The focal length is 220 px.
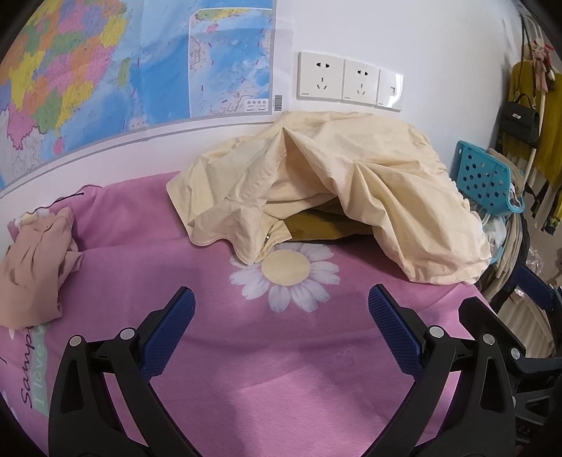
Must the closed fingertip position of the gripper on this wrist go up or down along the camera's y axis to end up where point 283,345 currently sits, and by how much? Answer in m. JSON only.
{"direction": "down", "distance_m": 0.071}

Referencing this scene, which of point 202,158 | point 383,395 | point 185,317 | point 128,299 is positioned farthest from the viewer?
point 202,158

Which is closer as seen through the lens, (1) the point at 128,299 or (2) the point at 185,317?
(2) the point at 185,317

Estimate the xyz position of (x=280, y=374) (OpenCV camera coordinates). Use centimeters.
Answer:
(0.0, 12.4, 15.1)

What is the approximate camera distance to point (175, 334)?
0.080 metres

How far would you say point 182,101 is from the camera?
0.250 metres

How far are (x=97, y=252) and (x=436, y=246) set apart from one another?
443 millimetres

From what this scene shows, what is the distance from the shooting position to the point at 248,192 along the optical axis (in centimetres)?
19.9

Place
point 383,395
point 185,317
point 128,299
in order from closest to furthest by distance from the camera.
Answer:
1. point 185,317
2. point 383,395
3. point 128,299

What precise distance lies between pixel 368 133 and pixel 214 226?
0.254 metres

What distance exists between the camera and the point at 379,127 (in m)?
0.301

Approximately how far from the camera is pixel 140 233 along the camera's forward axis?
0.299m

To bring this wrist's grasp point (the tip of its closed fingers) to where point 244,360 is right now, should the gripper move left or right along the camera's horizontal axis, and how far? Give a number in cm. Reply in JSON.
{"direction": "left", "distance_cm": 3.1}

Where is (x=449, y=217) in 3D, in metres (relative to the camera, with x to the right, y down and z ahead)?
(0.188, -0.011, 0.186)

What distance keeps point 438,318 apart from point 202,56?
1.475ft

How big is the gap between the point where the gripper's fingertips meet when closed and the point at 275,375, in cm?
9.2

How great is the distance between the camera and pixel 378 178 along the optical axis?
0.206m

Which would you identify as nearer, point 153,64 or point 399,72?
point 153,64

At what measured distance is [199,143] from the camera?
0.993ft

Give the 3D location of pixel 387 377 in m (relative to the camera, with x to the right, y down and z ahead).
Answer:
(0.097, 0.135, 0.141)

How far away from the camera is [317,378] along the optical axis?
14.8 centimetres

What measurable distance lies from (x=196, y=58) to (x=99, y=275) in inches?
12.72

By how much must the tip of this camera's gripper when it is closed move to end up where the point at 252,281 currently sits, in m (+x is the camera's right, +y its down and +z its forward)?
(-0.030, 0.024, 0.100)

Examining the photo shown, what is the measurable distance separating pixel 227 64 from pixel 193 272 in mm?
283

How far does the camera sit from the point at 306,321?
19.5cm

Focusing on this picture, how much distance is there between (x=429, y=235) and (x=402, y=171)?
0.076 meters
